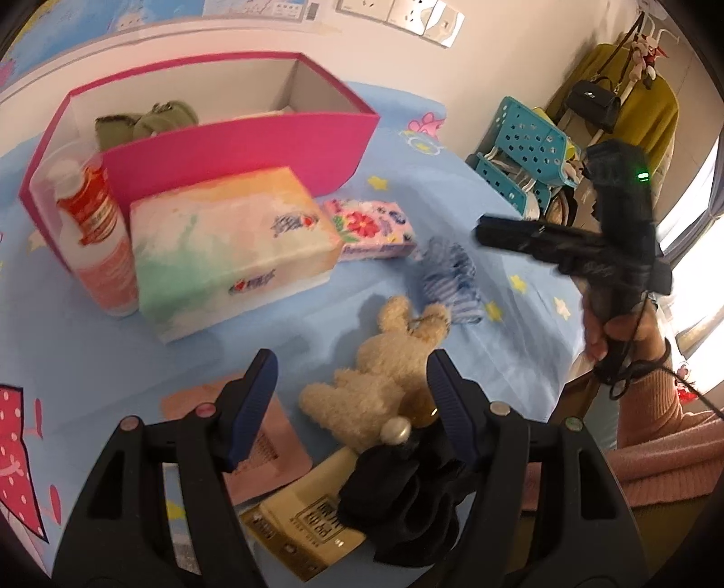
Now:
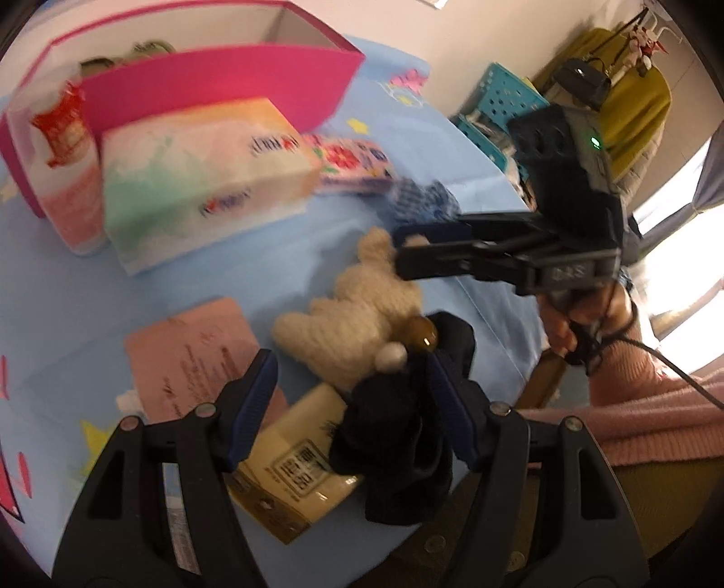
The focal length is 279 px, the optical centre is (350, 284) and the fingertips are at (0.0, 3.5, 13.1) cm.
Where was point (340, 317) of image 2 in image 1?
[361, 392]
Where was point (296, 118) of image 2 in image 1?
[316, 184]
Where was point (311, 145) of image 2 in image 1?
[332, 214]
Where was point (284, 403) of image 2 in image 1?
[309, 463]
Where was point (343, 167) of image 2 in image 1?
[363, 236]
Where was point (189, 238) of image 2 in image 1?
[219, 311]
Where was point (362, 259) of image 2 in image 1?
[382, 329]
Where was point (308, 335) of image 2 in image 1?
[331, 407]
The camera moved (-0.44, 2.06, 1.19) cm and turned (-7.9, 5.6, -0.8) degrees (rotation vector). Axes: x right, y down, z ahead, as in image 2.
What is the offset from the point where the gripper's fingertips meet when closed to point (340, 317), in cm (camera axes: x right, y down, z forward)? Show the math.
Match in image 1: (361, 392)
Lens distortion: too large to triangulate
Estimated depth ≈ 13.3 cm
Right of the camera = (x − centre x) × depth / focal length = (340 − 350) × 13.3 / 279 = -0.5 cm
Down from the camera = (y − centre y) × depth / focal length = (317 − 284) × 13.3 / 279 = 1.6 cm
From the fingertips = (right, down, depth) − fingertips = (-0.5, 1.6, 13.3) − (0.0, 3.5, 13.1) = (-0.5, -1.9, 0.2) cm
Between the fingers? maybe
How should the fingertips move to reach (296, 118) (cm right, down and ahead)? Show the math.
Match in image 1: (316, 184)
Lens distortion: too large to triangulate
Estimated depth ≈ 21.4 cm
Right of the camera ≈ -4.9 cm
Down from the camera ≈ -14.9 cm
From the fingertips = (right, down, depth) − fingertips = (-4.9, -14.9, 21.4) − (0.0, 3.5, 13.1) = (-4.9, -18.4, 8.3) cm
Between the fingers? no
